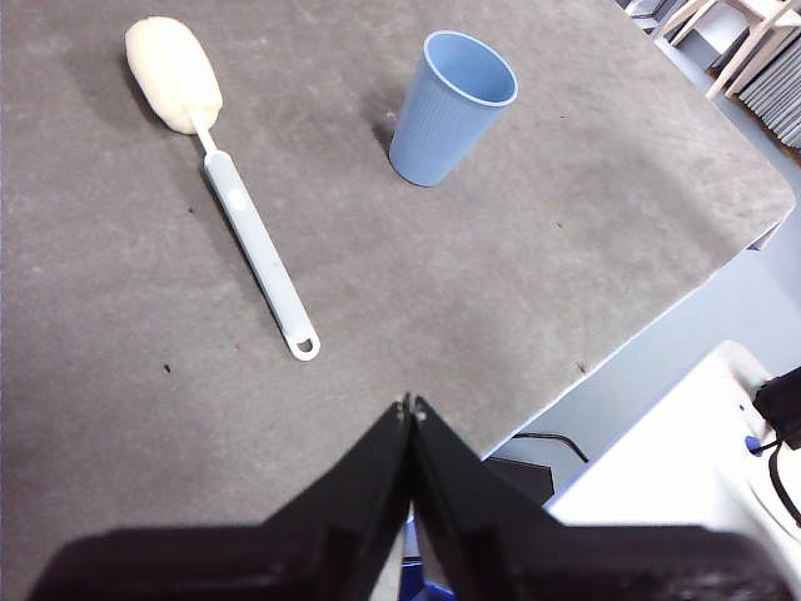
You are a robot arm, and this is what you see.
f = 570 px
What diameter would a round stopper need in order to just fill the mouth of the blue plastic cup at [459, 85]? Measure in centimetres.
about 7.9 cm

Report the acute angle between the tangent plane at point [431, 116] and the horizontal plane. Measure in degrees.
about 76 deg

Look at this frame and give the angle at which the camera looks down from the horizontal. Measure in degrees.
about 50 deg

